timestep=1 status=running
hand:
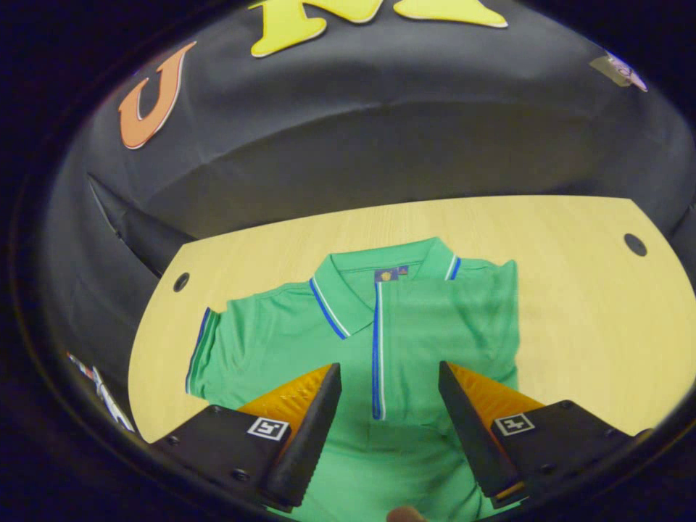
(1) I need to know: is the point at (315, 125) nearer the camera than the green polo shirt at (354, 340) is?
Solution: no
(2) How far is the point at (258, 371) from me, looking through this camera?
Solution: about 22.4 centimeters
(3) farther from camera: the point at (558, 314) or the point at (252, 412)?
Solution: the point at (558, 314)
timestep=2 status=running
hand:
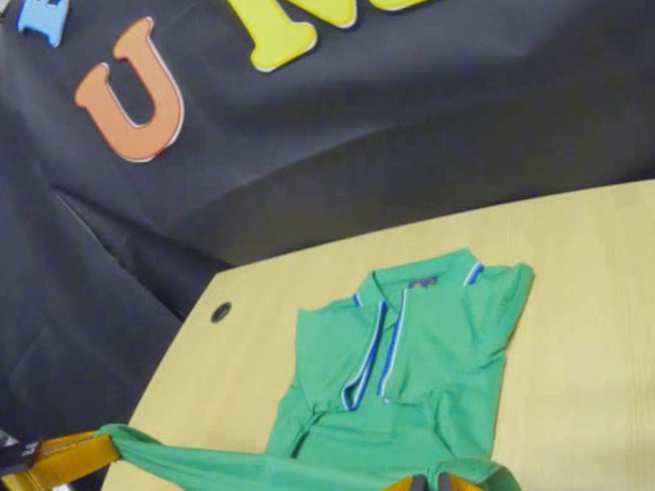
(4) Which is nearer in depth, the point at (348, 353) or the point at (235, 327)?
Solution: the point at (348, 353)
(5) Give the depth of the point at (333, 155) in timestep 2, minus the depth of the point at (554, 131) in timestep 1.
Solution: 41.3 centimeters
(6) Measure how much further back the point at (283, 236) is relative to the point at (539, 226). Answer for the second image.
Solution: about 28.5 centimeters
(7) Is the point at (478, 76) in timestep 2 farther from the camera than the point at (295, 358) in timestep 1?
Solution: yes
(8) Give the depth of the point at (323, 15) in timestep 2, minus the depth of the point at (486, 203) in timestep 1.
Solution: 13.8 centimeters
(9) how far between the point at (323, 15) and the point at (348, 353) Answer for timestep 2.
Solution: about 49.8 centimeters
